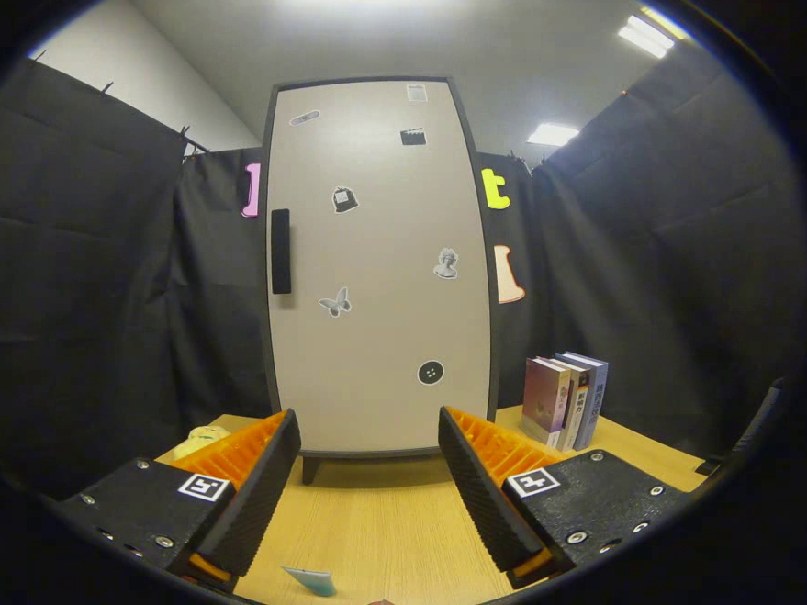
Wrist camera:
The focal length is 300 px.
Query: Straight-line distance, the dark vertical handle @ x=280, y=252 to the tall pale cabinet @ x=378, y=265? Answer in mm.
Result: I get 147 mm.
Query: With the gripper opened to 780 mm, will the tall pale cabinet @ x=378, y=265 fit between the fingers?
Result: Yes.
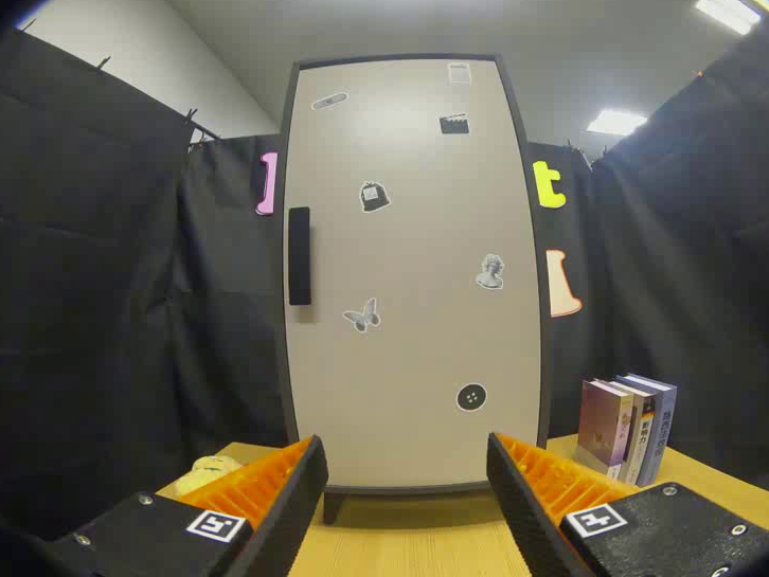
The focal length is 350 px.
Query: With the gripper opened to 580 mm, will the shut cabinet @ x=412, y=270 fit between the fingers?
Result: Yes.
